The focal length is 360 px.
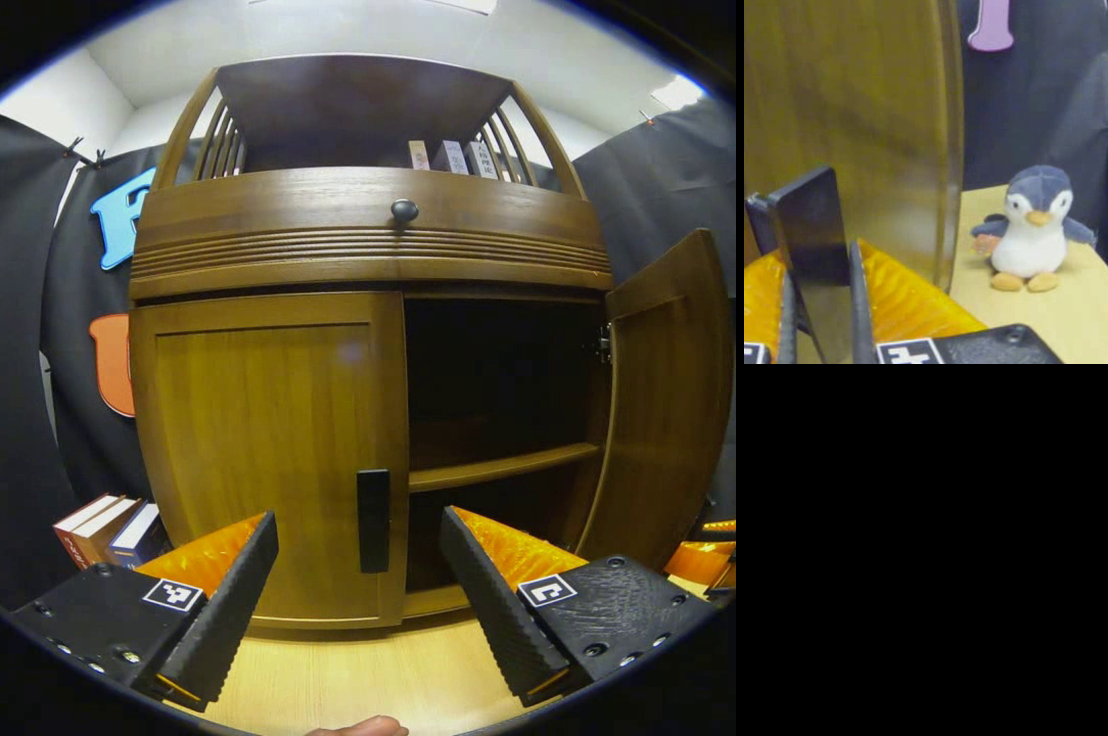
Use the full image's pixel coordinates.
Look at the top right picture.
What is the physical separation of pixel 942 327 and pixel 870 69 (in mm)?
187

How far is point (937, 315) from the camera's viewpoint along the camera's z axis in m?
0.102

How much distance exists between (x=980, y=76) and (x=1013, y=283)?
63.7cm

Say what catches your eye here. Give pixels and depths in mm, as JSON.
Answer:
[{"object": "plush penguin", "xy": [1029, 228], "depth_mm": 515}]

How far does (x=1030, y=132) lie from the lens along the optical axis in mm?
1048

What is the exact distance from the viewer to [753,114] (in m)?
0.148

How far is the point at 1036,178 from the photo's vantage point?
0.484m

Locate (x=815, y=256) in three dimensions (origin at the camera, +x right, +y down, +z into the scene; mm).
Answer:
(-40, 34, 129)

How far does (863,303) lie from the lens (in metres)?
0.107

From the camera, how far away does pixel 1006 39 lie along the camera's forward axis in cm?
88.3

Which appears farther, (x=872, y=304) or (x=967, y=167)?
(x=967, y=167)

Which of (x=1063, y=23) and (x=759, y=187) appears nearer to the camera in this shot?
(x=759, y=187)

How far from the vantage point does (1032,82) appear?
37.90 inches

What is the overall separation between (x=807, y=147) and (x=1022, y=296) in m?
0.504

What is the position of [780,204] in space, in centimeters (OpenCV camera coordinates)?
(-4.8, 1.0, 11.0)

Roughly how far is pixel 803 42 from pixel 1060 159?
104.6 cm

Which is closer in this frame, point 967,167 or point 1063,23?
point 1063,23

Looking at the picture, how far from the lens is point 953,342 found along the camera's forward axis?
8.1cm
